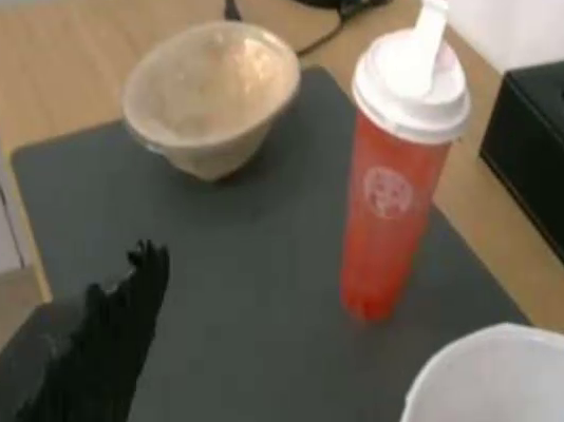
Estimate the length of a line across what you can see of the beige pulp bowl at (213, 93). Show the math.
Real size ~ 14.5 cm
Edges: (152, 51), (267, 129)
Size in pixels = sqrt((267 - 152)**2 + (129 - 51)**2) = 139 px
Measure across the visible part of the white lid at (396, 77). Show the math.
Real size ~ 8.0 cm
Edges: (352, 88), (458, 62)
Size in pixels = sqrt((458 - 352)**2 + (88 - 62)**2) = 109 px
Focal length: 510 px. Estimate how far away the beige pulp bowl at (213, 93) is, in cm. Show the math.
Depth = focal length * real size / size in pixels = 510 * 14.5 / 139 = 53.2 cm
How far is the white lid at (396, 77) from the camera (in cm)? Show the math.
Depth = focal length * real size / size in pixels = 510 * 8.0 / 109 = 37.4 cm
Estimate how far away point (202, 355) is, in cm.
43.6
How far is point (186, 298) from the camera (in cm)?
46.4
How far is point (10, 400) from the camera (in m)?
0.074
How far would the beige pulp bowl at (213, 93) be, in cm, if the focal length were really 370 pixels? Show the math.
Depth = focal length * real size / size in pixels = 370 * 14.5 / 139 = 38.6 cm
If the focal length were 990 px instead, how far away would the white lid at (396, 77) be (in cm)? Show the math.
Depth = focal length * real size / size in pixels = 990 * 8.0 / 109 = 72.7 cm
